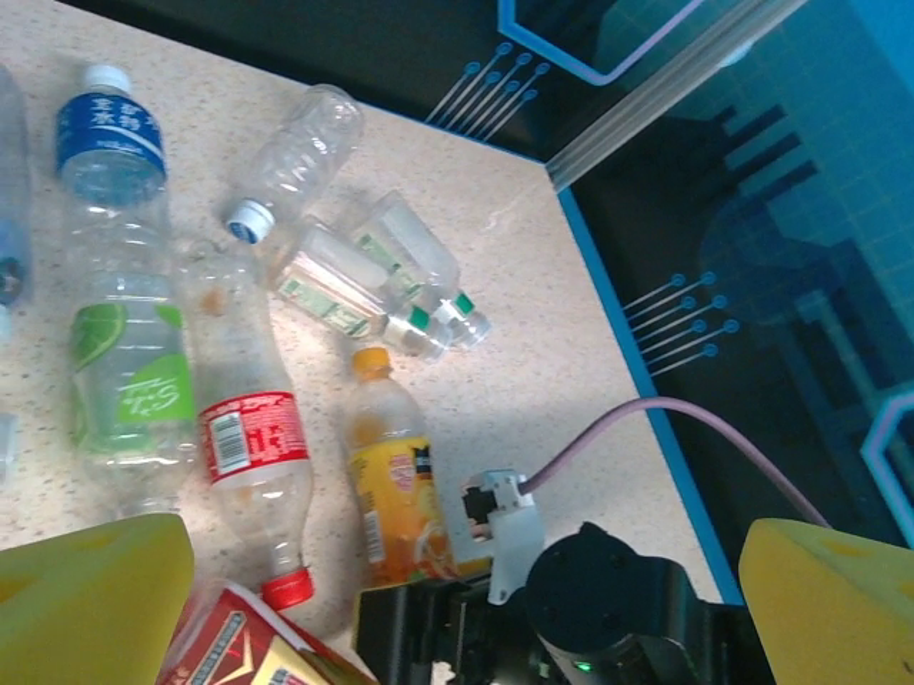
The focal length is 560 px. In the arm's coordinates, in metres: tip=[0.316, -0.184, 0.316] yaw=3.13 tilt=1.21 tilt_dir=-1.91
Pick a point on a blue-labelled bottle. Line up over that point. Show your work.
Blue-labelled bottle: at (107, 150)
Where the gripper would land: (85, 662)
Offset right in the image ≈ -0.098 m (as if seen from straight overhead; perspective puts the point's pixel right of the landing spot)
Offset up in the image ≈ 0.271 m
Image right, in the arm's axes = (cos(yaw), sin(yaw)) = (cos(3.13), sin(3.13)) = (-1.000, 0.012)
Image up, in the arm's axes = (-sin(yaw), cos(yaw)) = (-0.012, -1.000)
Move = offset right × image right + offset up × image up = -0.098 × (-1.000, 0.012) + 0.271 × (-0.012, -1.000) = (0.095, -0.272) m
Goal = tip + move = (0.316, -0.184) + (0.095, -0.272) = (0.411, -0.456) m
Length of the move = √(0.095² + (-0.272)²) = 0.288 m
Lined up already (within 0.02 m)? 0.288 ≥ 0.02, so no
